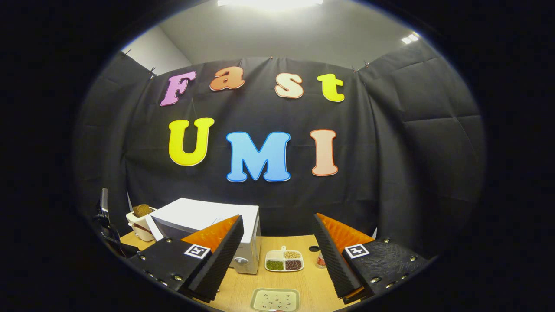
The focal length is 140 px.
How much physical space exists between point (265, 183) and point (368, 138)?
723 millimetres

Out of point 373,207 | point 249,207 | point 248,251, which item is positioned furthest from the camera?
point 373,207

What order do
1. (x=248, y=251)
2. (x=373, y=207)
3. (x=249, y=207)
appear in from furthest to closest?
(x=373, y=207), (x=249, y=207), (x=248, y=251)

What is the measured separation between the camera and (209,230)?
10.0cm

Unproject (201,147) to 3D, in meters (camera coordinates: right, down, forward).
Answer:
(-0.434, -0.070, 0.703)

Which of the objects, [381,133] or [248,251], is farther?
[381,133]

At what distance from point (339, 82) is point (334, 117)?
1.180ft

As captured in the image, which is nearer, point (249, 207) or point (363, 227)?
point (249, 207)

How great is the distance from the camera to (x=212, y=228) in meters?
0.10

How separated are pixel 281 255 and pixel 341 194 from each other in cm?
54.7

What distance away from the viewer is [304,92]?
0.79 m

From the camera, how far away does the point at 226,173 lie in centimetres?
73.4

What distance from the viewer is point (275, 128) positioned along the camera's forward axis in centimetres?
77.0

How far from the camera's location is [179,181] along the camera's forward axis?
2.216 feet

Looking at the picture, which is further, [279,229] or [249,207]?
[279,229]

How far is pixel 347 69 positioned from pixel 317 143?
0.82 m

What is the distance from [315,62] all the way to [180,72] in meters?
1.06

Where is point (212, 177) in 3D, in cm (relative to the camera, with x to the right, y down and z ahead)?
(-37.2, 11.8, 72.2)

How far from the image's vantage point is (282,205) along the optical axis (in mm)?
765

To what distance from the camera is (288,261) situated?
43.2cm

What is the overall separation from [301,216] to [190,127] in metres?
0.90

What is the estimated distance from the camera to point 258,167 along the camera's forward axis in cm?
75.4

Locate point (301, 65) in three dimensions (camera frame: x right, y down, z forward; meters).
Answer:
(0.175, -0.795, 0.804)
